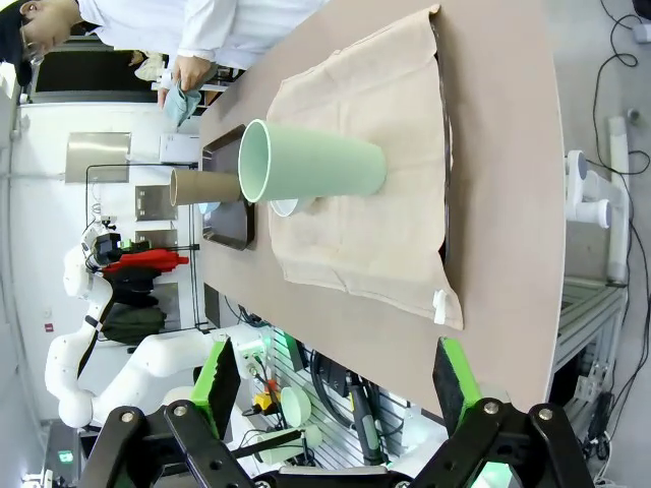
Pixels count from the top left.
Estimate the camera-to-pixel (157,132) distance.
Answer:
~3.82 m
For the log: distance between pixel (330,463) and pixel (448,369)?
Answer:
~0.93 m
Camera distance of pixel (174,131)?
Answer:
~3.93 m
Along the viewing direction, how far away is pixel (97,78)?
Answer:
~3.36 m
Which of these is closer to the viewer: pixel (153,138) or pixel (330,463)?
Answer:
pixel (330,463)
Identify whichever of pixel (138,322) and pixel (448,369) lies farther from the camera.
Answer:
pixel (138,322)
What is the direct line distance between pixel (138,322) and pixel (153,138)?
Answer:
~2.11 m
